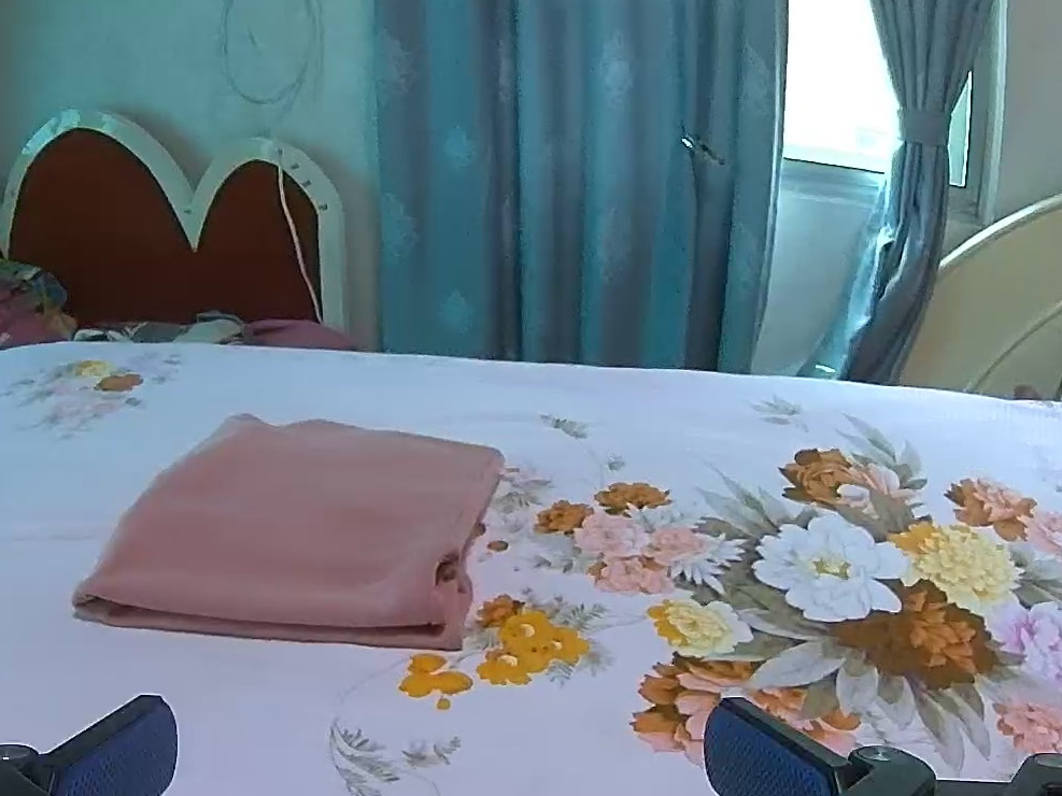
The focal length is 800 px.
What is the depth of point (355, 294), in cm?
181.4
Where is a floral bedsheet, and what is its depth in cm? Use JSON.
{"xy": [978, 584], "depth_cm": 49.4}
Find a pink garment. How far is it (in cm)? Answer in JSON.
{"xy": [309, 530], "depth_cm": 52.7}
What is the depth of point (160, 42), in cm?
164.7
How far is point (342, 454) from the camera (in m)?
0.635
